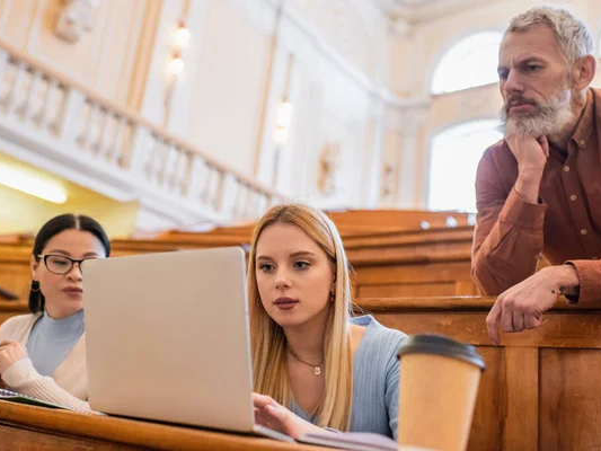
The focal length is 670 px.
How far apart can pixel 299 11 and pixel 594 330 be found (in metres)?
6.02

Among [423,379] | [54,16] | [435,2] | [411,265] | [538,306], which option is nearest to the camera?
[423,379]

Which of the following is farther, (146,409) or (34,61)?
(34,61)

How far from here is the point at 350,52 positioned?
7.32 metres

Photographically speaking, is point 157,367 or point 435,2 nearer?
point 157,367

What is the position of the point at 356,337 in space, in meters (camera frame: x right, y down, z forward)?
(0.09, 0.17, 1.03)

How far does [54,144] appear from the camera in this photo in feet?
12.4

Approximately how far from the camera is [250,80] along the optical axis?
6030 millimetres

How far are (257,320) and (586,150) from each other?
637 mm

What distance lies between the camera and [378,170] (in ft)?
25.0

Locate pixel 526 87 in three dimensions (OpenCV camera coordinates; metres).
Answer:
(0.39, -0.24, 1.15)

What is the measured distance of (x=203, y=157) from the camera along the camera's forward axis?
4716 millimetres

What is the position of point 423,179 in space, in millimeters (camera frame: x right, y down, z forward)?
(1350, -502, 7342)

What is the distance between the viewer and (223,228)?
3.40m

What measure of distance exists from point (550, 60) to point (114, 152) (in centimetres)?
342

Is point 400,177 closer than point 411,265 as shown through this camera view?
No

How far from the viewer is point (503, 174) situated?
4.06ft

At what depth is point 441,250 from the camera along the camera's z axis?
2026mm

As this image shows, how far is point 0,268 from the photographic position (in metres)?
2.91

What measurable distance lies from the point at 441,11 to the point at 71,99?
193 inches

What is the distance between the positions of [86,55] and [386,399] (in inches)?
167

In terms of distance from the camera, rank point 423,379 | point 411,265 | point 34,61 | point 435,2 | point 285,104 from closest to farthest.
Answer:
point 423,379
point 411,265
point 34,61
point 285,104
point 435,2

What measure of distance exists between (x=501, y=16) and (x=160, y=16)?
2996mm
